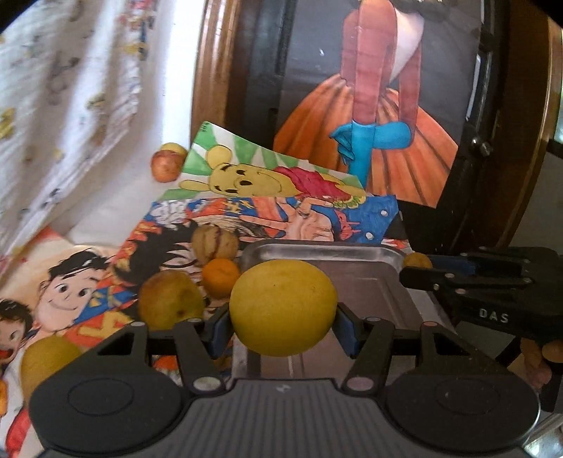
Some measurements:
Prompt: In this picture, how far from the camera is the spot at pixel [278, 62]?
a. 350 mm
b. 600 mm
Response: b

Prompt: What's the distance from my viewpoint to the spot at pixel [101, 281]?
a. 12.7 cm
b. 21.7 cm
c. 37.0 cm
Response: b

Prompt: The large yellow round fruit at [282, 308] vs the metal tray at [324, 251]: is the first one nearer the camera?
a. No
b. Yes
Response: b

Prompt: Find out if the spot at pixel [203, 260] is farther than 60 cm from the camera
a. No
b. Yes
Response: a

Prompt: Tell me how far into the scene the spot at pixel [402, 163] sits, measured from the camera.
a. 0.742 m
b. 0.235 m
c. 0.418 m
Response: a

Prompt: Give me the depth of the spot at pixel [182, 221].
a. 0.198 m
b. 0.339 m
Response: b

